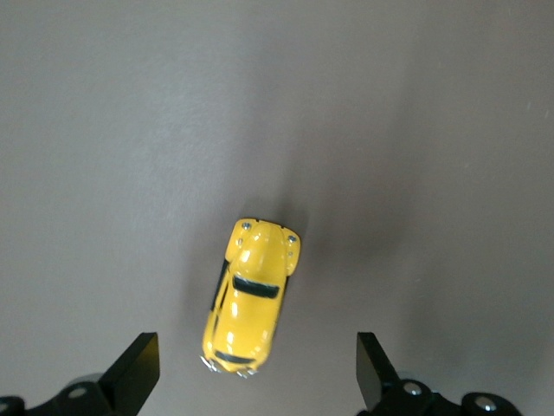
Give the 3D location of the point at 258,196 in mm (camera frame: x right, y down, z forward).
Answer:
(-15, -11, 231)

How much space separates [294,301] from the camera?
244 mm

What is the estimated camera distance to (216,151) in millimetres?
225

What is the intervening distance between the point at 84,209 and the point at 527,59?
0.324 metres

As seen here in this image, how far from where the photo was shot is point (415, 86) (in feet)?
0.758

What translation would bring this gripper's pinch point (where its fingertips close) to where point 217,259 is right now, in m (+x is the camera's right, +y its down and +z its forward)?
(-0.033, -0.029, 0.071)

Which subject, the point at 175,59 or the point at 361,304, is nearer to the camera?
the point at 175,59

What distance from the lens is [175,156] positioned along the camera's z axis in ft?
0.731

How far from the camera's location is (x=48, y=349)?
0.760ft

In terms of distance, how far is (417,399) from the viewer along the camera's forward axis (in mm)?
99

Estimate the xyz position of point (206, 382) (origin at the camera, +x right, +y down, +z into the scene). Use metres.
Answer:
(-0.054, 0.126, 0.246)

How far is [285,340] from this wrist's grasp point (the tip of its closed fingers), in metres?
0.090

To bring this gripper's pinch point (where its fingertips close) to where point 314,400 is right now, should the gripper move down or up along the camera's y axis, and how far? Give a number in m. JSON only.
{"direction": "down", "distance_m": 0.082}

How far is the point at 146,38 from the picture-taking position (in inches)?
8.35

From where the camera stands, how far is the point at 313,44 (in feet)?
0.728

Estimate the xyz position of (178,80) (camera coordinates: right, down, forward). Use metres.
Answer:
(-0.066, -0.085, 0.217)

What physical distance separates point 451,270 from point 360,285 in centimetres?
7.1

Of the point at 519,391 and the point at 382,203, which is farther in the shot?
the point at 519,391

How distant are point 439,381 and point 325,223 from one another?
15.9 centimetres

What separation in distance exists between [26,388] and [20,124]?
0.181m

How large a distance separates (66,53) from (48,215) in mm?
104

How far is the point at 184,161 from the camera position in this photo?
224 millimetres

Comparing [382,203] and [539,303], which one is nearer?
[382,203]

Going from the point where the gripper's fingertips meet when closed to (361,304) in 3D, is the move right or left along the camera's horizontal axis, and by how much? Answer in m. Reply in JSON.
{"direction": "right", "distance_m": 0.071}

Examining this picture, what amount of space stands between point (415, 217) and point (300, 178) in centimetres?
8.9
